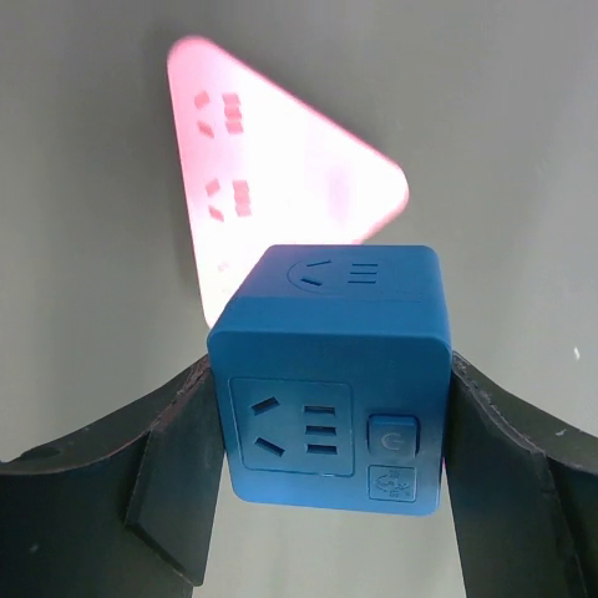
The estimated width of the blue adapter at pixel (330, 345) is 2.3 in.
